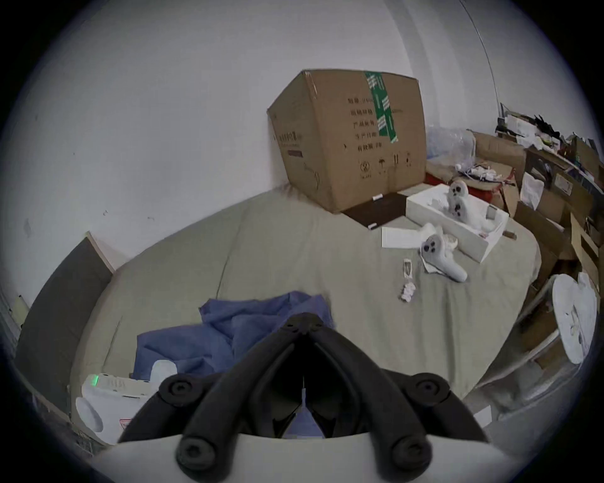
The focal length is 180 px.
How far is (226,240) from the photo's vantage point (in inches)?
25.93

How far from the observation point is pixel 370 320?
10.88 inches

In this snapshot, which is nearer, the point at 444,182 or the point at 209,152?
the point at 444,182

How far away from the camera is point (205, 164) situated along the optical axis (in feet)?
2.864

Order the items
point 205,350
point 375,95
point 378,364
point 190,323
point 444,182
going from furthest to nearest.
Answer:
1. point 444,182
2. point 375,95
3. point 190,323
4. point 205,350
5. point 378,364

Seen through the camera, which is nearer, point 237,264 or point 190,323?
point 190,323

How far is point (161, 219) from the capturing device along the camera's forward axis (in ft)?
2.941

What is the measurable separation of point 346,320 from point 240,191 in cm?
97.4

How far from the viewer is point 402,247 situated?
1.303 ft

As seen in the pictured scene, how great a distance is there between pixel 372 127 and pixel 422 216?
0.341 m

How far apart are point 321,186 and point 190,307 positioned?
583 millimetres

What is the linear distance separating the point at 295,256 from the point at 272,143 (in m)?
0.818

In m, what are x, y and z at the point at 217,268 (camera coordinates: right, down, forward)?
(-0.263, 0.083, 0.512)

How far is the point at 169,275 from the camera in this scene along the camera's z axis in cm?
55.2

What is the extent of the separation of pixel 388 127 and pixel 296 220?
49.3 centimetres

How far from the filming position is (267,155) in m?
0.986

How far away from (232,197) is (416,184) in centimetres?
101.0

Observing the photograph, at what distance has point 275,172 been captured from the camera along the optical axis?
1.056 meters

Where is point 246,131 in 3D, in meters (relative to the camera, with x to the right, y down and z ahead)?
(-0.323, -0.637, 0.876)

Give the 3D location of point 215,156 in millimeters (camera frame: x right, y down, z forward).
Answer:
(-497, -489, 878)

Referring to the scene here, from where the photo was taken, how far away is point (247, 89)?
74.6cm

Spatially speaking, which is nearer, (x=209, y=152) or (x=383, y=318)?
(x=383, y=318)

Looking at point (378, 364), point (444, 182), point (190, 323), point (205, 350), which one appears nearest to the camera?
point (378, 364)
